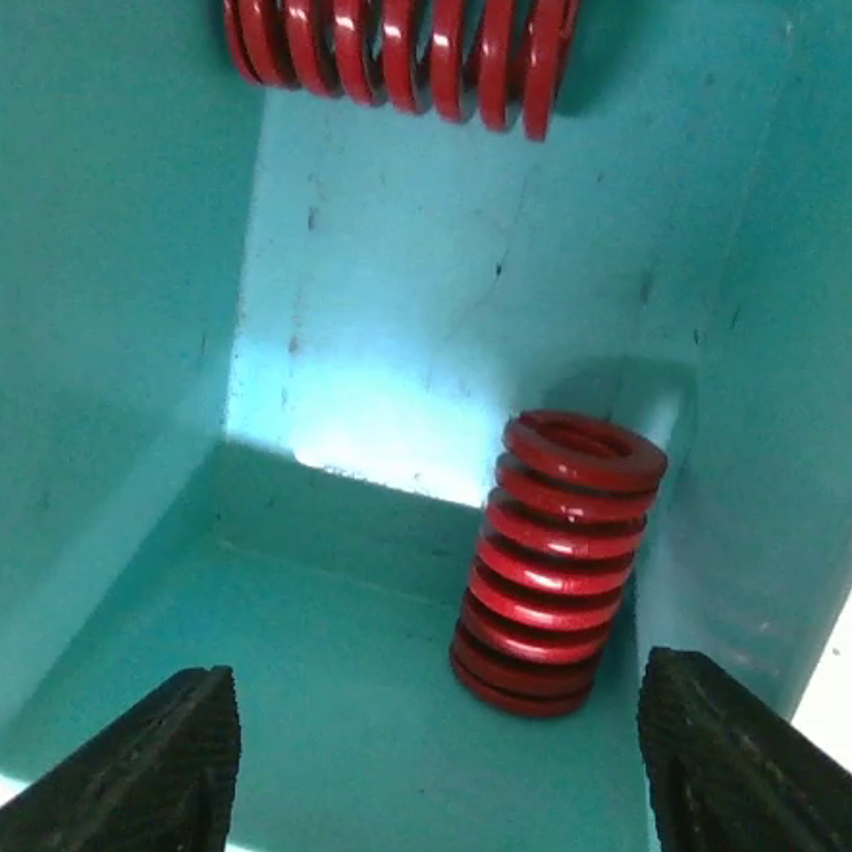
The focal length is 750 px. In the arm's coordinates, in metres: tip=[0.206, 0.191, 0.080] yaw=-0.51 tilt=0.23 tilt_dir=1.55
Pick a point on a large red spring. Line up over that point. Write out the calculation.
Large red spring: at (567, 507)
Spot straight below the gripper: (463, 505)
Error right in the picture ≈ 0.020 m
Error up in the picture ≈ 0.012 m
Picture right, in the arm's axes = (cos(yaw), sin(yaw)) = (cos(-0.51), sin(-0.51)) = (0.873, -0.488)
Picture up, in the arm's axes = (-sin(yaw), cos(yaw)) = (0.488, 0.873)
Move = error right * picture right + error up * picture up = 0.020 * (0.873, -0.488) + 0.012 * (0.488, 0.873) = (0.023, 0.001) m
Target = tip + move = (0.206, 0.191) + (0.023, 0.001) = (0.229, 0.192) m
Length of the move = sqrt(0.023^2 + 0.001^2) = 0.023 m
Lined up already (within 0.02 m)? 0.023 >= 0.02, so no
